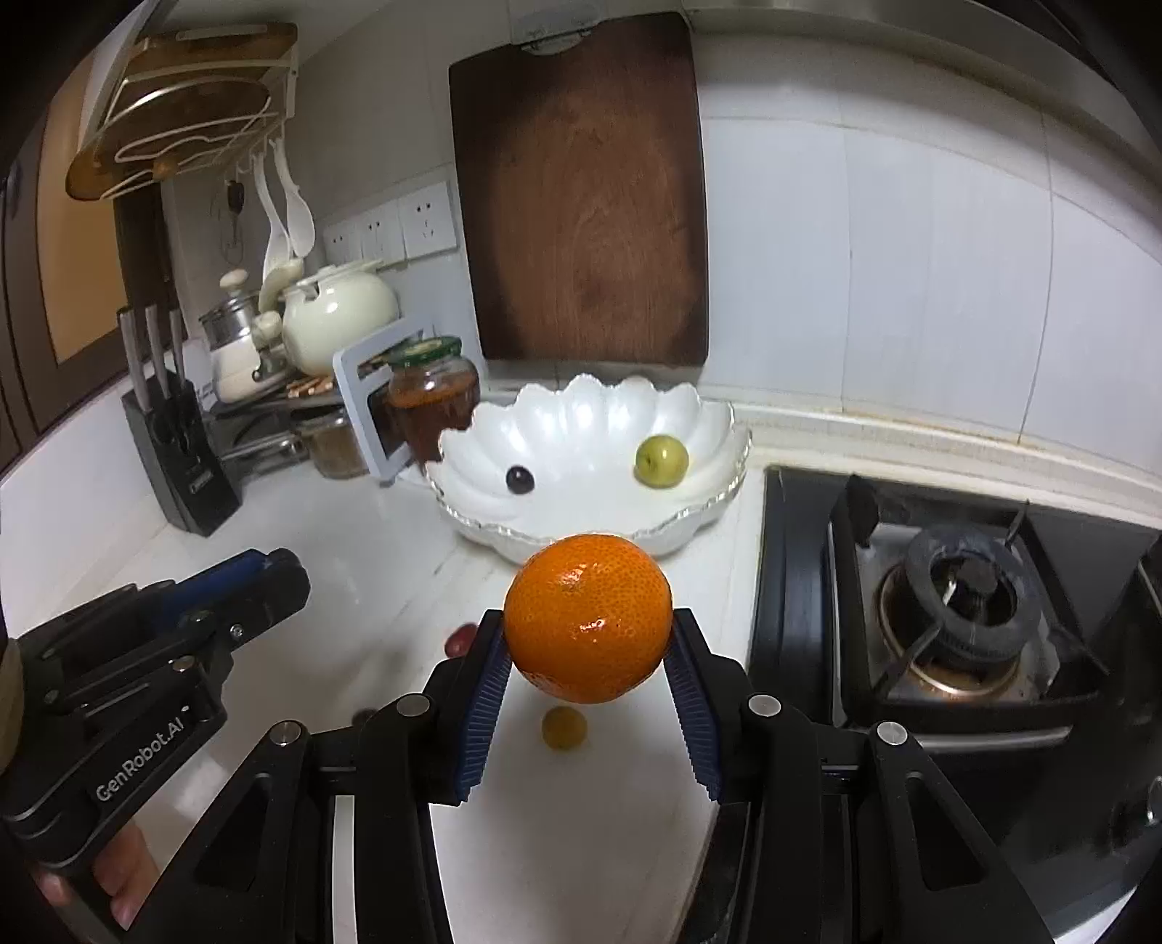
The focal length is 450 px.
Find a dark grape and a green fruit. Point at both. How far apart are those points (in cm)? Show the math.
Dark grape: at (520, 478), depth ≈ 42.2 cm
Green fruit: at (661, 458), depth ≈ 38.9 cm
Gap in the image plane ≈ 13.0 cm
Depth gap = 42.2 - 38.9 = 3.3 cm
Distance = √(gap in the image plane² + depth gap²) = √(13.0² + 3.3²) = 13.4 cm
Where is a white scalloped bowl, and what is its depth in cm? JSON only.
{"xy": [698, 422], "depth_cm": 44.3}
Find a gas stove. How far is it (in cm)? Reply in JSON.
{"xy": [952, 603], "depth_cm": 21.6}
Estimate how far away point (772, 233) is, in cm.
35.6
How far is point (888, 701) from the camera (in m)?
0.17
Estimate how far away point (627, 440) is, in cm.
48.7
